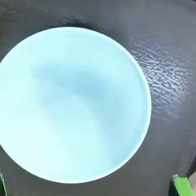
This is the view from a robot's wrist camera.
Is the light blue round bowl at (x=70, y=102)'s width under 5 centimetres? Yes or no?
no
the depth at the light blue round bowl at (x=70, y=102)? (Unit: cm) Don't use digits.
twenty-one centimetres
